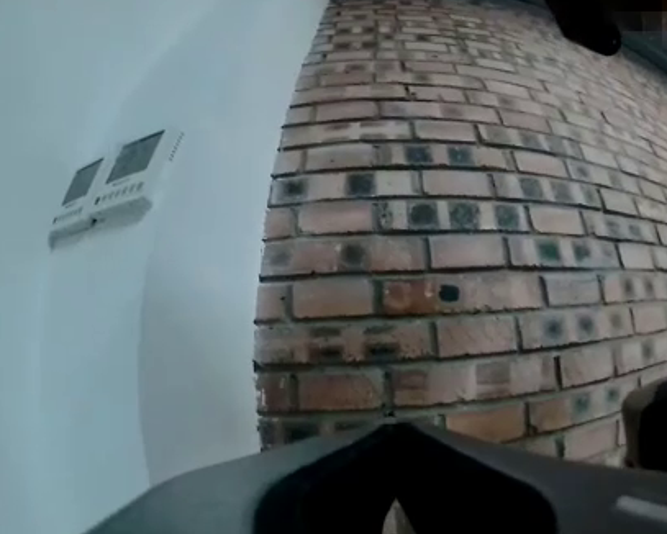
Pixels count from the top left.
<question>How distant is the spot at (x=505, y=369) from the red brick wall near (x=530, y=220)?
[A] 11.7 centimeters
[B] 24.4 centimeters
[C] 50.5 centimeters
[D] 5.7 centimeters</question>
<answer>B</answer>
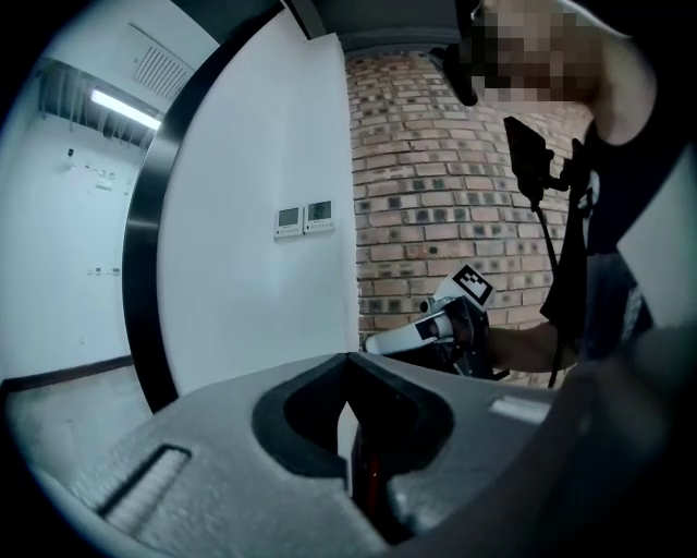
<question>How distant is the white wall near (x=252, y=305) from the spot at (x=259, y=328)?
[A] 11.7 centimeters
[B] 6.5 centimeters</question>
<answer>B</answer>
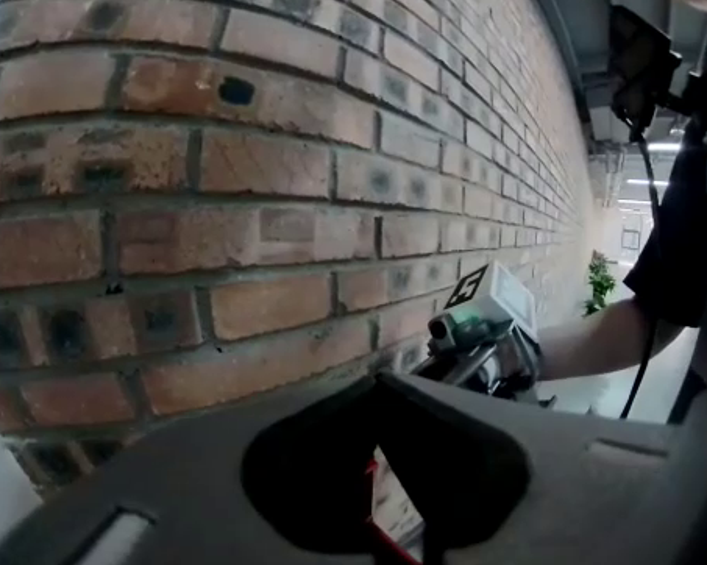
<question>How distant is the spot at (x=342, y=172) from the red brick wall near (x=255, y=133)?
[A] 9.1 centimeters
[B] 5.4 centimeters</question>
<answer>A</answer>
